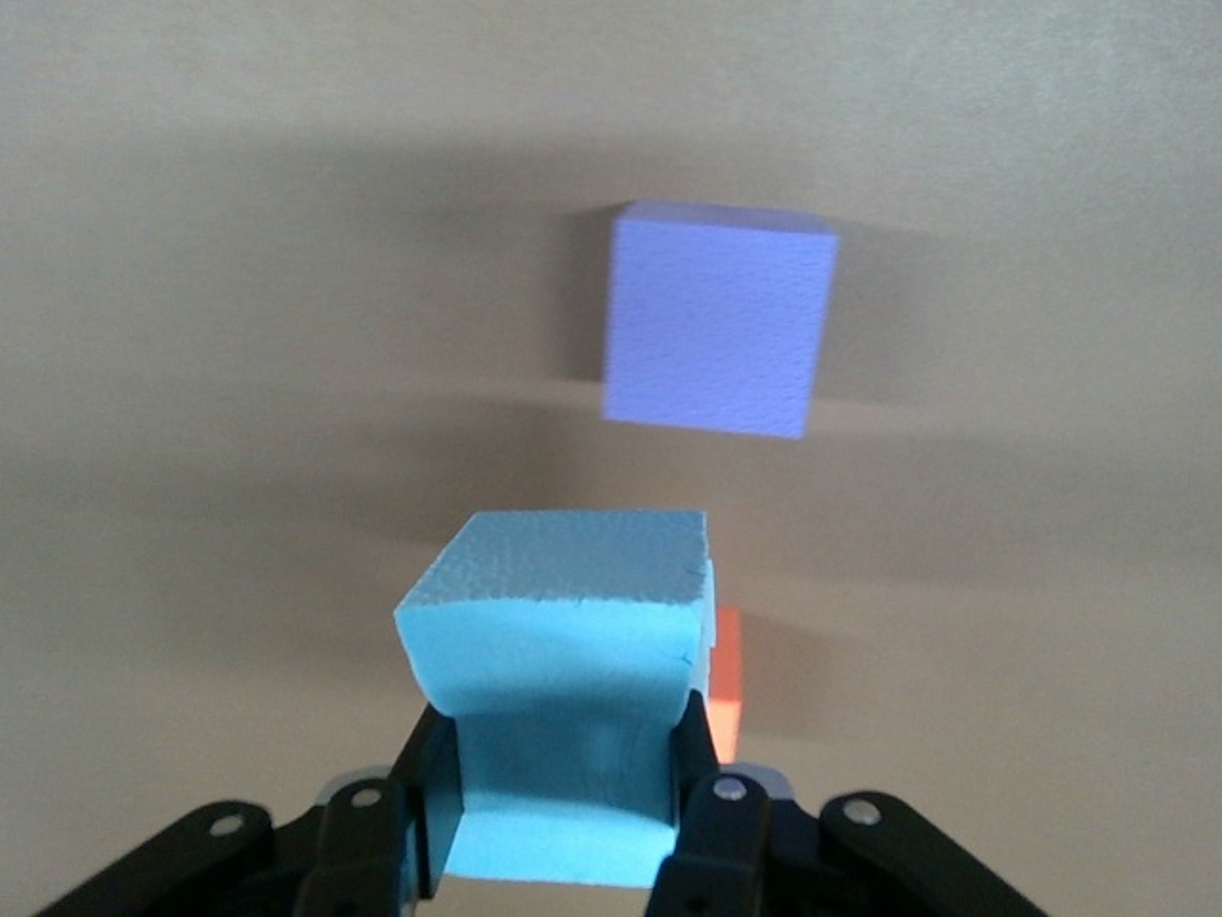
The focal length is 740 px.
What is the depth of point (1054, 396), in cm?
26.8
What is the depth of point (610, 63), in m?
0.242
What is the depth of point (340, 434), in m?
0.316
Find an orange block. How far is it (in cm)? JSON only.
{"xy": [728, 654], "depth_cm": 30.8}
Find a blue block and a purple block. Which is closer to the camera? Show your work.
Blue block: pixel (558, 629), depth: about 14.0 cm
Purple block: pixel (718, 287), depth: about 20.9 cm
Compare the depths: 14.0 < 20.9
Answer: blue block
